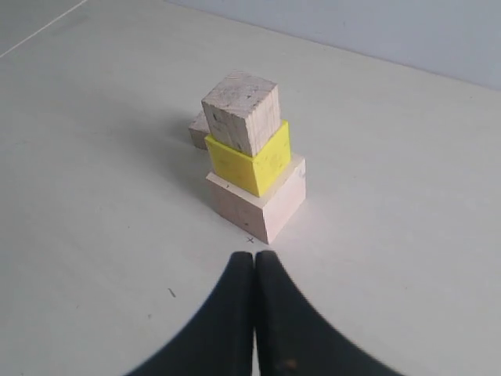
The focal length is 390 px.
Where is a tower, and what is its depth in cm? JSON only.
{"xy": [254, 164], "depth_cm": 36.1}
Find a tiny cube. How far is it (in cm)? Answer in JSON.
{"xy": [197, 129], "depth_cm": 53.5}
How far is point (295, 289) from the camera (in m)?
0.093
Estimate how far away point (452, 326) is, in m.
0.379
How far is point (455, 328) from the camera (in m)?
0.378
